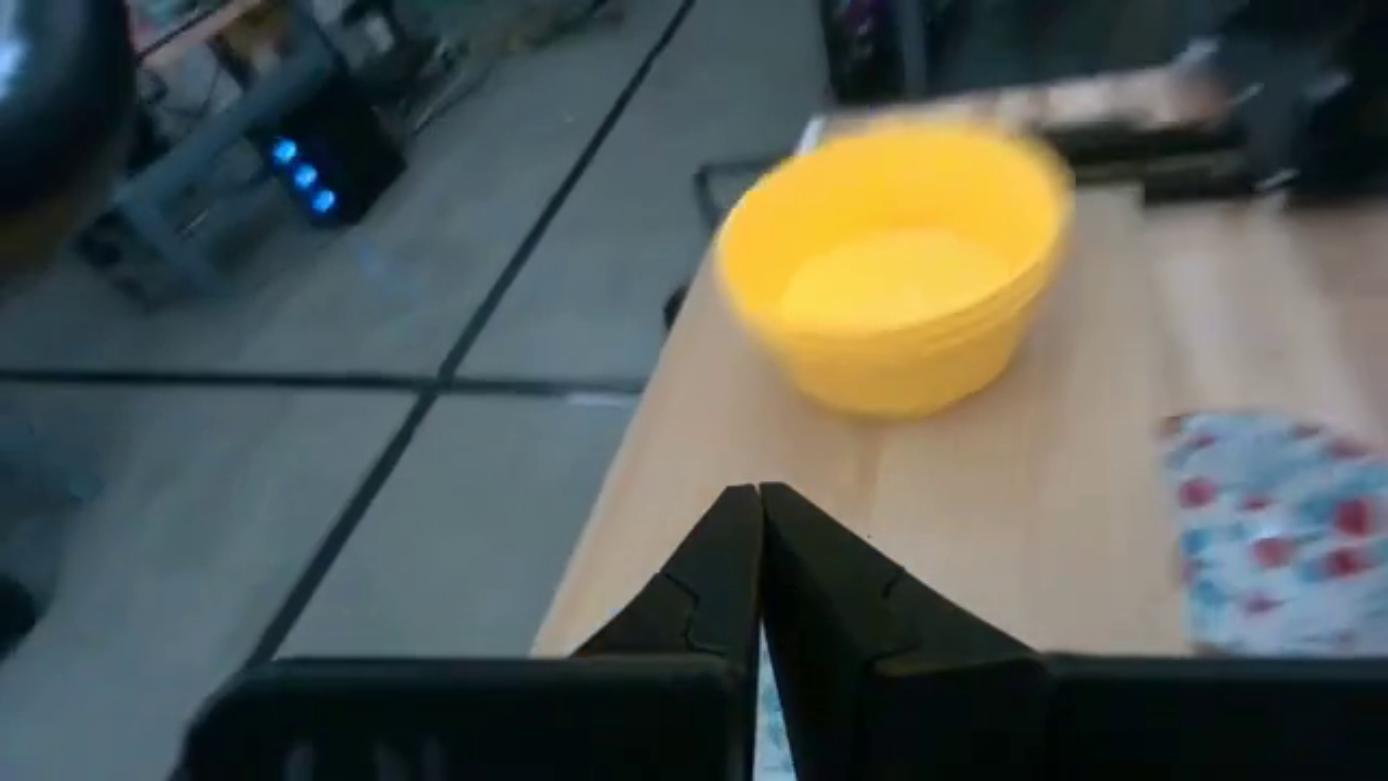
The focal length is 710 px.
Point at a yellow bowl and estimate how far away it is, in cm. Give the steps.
Location: (957, 176)
Opposite edges: (811, 396), (956, 121)
Span in pixels = sqrt((956 - 811)^2 + (396 - 121)^2) = 311 px
True span ≈ 11.9 cm
Depth = focal length * true span / span in pixels = 710 * 11.9 / 311 = 27.2 cm
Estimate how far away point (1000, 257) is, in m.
0.262
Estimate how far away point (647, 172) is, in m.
2.552
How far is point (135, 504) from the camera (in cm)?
214.8
